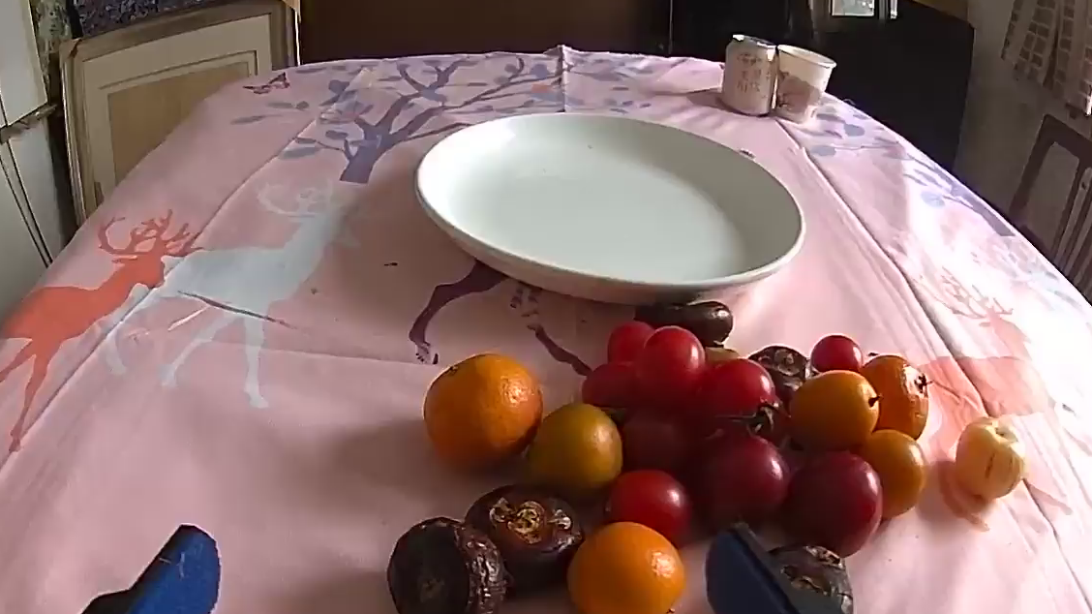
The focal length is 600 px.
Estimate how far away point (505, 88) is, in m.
0.65
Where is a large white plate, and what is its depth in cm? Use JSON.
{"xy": [601, 207], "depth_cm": 40.1}
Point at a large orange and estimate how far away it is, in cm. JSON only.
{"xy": [482, 408], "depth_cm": 22.1}
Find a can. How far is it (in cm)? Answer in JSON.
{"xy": [751, 58], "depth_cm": 56.3}
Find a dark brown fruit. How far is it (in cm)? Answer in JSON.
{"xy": [445, 566], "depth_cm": 17.4}
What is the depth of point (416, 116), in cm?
56.3
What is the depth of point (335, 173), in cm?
46.6
